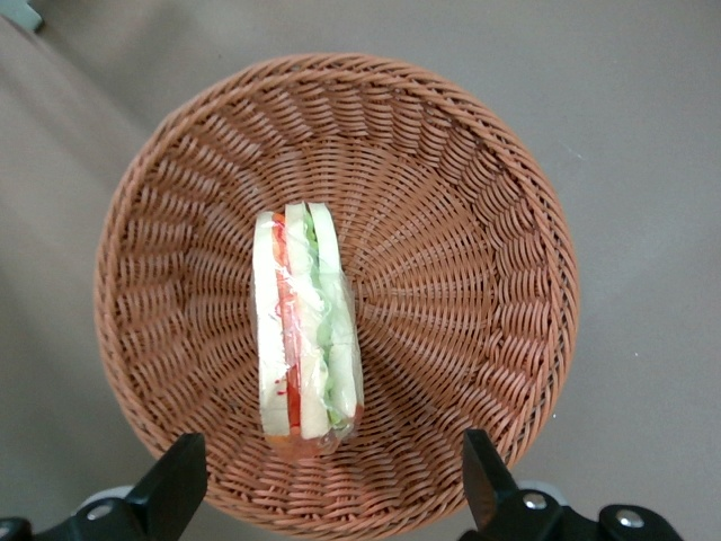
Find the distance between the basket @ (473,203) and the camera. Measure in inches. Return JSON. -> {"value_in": 11.6}
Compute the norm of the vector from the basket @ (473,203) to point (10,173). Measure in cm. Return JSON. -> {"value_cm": 34.3}
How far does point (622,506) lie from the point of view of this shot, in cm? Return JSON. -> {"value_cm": 9.9}
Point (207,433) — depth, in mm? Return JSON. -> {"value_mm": 294}
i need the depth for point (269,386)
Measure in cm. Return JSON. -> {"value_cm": 20.5}
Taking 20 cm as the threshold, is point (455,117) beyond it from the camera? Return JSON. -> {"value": true}
